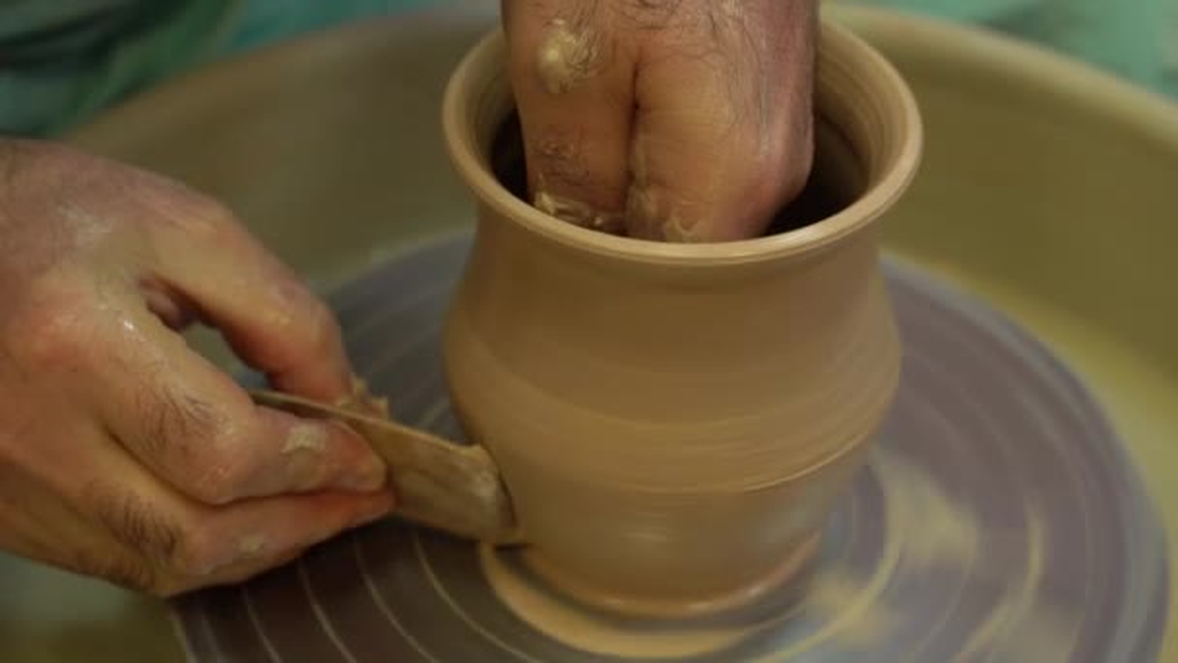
Query: Before the grasp: does the wet clay pot at (677, 353) fit within a 0.2 meters grip aperture? Write 1 for yes and 0 for no.
Result: 1
Query: Set the gripper width for the wooden shaping tool at (425, 472): how wide is it, in m?
Result: 0.028 meters
Query: Along its longest axis, how long is the clay vessel rim at (690, 251), in m?
Result: 0.130 meters
Query: Guess the length of the wooden shaping tool at (425, 472). (Unit: m)
Result: 0.094 meters
